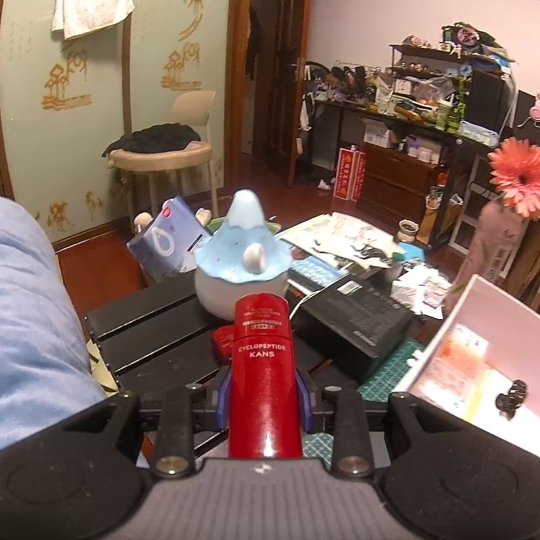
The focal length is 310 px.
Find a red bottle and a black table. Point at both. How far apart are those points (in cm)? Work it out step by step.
Red bottle: pixel (263, 374), depth ≈ 12.3 cm
Black table: pixel (158, 332), depth ≈ 33.9 cm
Gap across the image ≈ 12.1 cm
Depth gap = 33.9 − 12.3 = 21.6 cm
Total distance = √(gap across the image² + depth gap²) = √(12.1² + 21.6²) = 24.8 cm
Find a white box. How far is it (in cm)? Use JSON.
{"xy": [515, 340], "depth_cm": 25.3}
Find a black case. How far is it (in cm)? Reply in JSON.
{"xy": [357, 320], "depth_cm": 31.0}
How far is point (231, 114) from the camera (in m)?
1.627
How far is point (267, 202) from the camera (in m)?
1.950
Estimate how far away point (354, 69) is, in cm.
162.4
